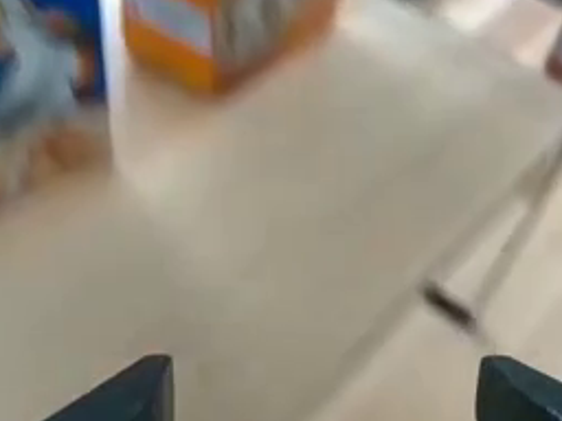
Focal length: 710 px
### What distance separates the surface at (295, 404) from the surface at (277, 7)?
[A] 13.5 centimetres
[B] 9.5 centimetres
A

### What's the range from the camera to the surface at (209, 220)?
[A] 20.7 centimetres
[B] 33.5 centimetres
A

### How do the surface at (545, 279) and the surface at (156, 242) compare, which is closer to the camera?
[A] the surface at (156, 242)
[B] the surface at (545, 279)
A

